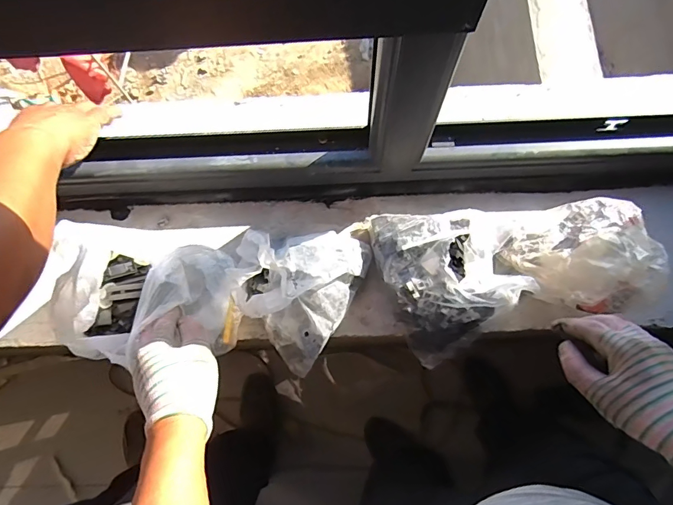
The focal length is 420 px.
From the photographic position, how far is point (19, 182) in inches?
14.45

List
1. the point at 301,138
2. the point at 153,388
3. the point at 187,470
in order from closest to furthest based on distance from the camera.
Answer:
1. the point at 187,470
2. the point at 153,388
3. the point at 301,138

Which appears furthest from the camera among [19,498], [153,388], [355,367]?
[355,367]

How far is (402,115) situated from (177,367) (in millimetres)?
345

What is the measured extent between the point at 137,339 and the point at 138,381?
0.060 meters

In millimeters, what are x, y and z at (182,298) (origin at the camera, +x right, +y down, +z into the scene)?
(-183, 55, 499)

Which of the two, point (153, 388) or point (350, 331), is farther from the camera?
point (350, 331)

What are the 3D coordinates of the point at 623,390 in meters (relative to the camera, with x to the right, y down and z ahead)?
(0.260, 0.125, 0.380)

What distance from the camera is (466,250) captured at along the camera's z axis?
54.9 centimetres

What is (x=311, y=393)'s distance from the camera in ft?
7.163

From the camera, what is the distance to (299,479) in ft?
3.919

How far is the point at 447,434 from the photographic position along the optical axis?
1.234 m

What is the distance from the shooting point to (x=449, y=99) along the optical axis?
2.253 feet

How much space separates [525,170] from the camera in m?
0.598

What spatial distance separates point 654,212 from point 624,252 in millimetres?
176

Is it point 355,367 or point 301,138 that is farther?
point 355,367

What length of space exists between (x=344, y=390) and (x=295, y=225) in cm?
183.5

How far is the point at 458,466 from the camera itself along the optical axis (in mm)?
1207

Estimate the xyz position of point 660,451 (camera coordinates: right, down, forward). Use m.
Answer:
(0.281, 0.172, 0.362)

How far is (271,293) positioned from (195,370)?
10.7 centimetres

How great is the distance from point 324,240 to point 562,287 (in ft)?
0.988

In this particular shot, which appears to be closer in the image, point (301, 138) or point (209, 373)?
point (209, 373)

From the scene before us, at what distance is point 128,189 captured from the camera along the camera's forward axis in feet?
2.049
